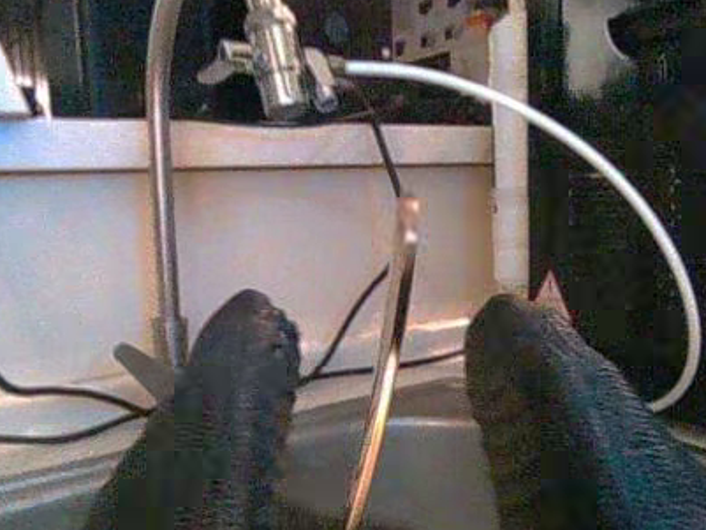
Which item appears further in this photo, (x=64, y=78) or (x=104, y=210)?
(x=64, y=78)

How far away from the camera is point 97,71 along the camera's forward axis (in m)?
0.620

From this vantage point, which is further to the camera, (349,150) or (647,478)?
(349,150)

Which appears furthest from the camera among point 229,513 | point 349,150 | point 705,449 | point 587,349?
point 349,150

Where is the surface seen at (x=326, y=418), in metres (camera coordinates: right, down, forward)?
(-0.022, 0.125, 0.573)

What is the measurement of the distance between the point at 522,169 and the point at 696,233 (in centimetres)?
17.6

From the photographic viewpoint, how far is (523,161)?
2.107 feet

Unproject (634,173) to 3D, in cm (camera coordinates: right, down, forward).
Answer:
(21.1, -6.8, 54.4)

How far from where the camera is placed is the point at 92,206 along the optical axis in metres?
0.545

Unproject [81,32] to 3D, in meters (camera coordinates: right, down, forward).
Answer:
(-0.240, -0.204, 0.619)

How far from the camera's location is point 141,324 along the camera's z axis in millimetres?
573

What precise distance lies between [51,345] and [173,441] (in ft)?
1.690

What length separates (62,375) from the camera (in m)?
0.541

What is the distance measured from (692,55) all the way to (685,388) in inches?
8.90

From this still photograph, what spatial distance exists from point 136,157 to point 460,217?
360mm

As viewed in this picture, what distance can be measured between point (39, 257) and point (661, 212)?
1.515 ft

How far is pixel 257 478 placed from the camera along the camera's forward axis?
0.221 ft

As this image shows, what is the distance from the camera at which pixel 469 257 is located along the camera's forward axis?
781 millimetres

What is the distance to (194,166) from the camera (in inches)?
22.54

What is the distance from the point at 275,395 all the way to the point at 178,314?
46.5 cm

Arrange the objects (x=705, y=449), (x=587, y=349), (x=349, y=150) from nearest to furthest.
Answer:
1. (x=587, y=349)
2. (x=705, y=449)
3. (x=349, y=150)

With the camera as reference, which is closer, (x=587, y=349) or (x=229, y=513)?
(x=229, y=513)

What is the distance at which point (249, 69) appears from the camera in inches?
14.33
